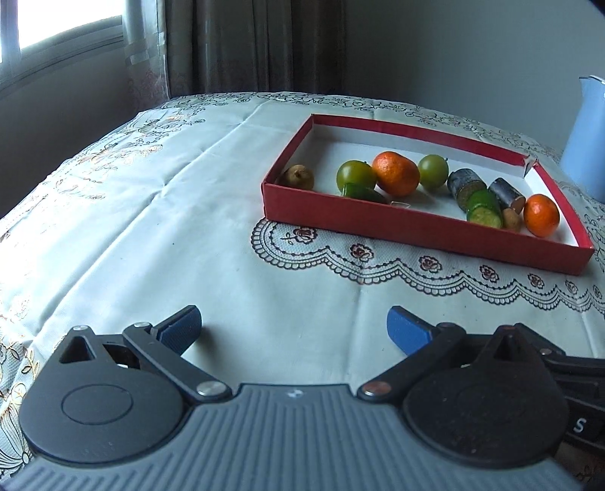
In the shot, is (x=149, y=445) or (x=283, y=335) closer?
(x=149, y=445)

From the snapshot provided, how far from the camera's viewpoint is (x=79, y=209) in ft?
0.806

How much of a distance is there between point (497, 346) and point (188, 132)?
0.443 meters

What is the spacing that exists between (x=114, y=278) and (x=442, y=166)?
30.1 centimetres

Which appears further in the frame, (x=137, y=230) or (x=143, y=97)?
(x=143, y=97)

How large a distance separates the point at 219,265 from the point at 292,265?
0.050 meters

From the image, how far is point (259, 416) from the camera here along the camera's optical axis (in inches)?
2.04

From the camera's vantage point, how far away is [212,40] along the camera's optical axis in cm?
58.6

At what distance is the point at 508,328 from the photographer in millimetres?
79

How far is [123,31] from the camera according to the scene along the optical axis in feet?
1.694

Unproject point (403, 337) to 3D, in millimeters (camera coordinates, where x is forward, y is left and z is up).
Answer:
(118, -50, -45)

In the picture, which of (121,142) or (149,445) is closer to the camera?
(149,445)

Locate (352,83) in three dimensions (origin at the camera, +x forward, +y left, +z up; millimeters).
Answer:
(1157, -265, 732)

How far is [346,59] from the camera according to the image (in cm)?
109.4

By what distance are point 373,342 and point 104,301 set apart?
0.178 m

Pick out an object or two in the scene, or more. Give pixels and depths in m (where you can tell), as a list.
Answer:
- window (56,27)
- shallow red box (333,217): 0.203 m
- pale embroidered tablecloth (151,211): 0.238 m
- light blue electric kettle (584,143)

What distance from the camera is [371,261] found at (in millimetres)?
193

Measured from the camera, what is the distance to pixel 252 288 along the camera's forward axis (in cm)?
17.6
